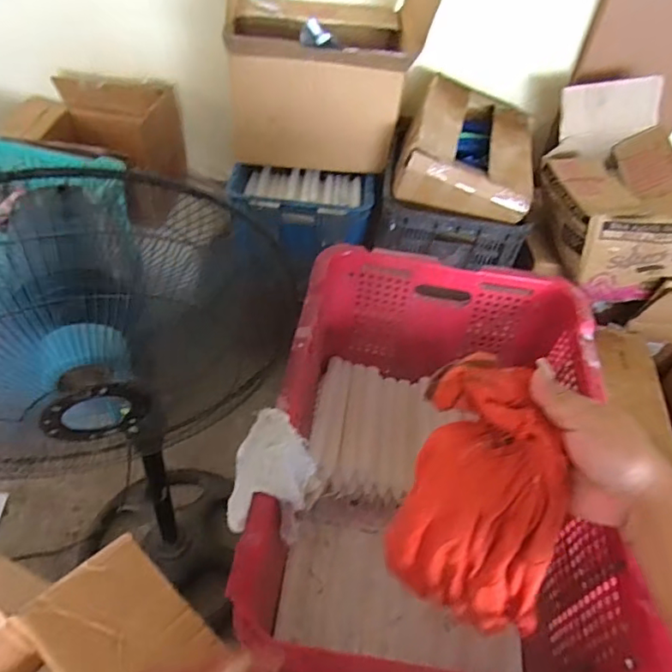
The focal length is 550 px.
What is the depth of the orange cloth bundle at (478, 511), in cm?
44.1
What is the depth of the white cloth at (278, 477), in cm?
56.7
